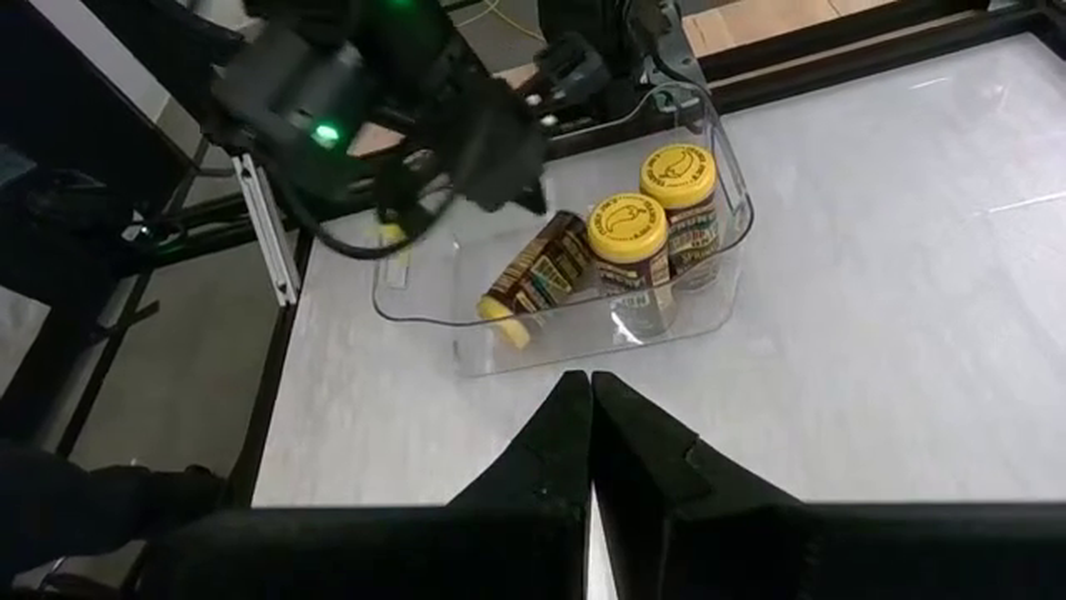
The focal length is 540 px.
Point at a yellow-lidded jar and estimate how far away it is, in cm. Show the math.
Position in the image: (627, 219)
Endpoints: (598, 268), (667, 261)
Size in pixels = √((667 - 598)² + (268 - 261)²) = 69 px
Physical size ≈ 4.5 cm
Depth = focal length × physical size / size in pixels = 540 × 4.5 / 69 = 35.2 cm
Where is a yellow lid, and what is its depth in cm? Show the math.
Position in the image: (678, 172)
Endpoints: (642, 175), (715, 175)
Size in pixels = 715 - 642 = 73 px
Physical size ≈ 4.8 cm
Depth = focal length × physical size / size in pixels = 540 × 4.8 / 73 = 35.5 cm
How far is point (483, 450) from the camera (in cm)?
40.0
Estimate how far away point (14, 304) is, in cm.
175.7
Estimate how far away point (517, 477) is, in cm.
6.4
